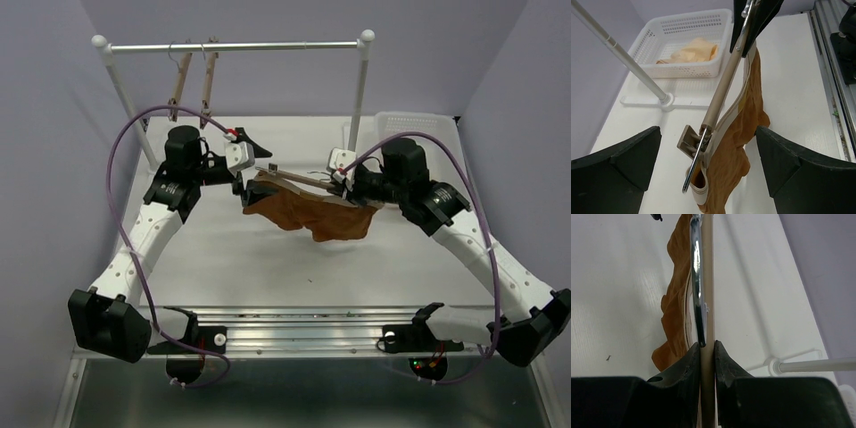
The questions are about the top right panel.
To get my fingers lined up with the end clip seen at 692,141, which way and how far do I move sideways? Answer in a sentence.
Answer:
The TCP must translate sideways to align with the end clip seen at 692,141, by 1.4 cm to the left.
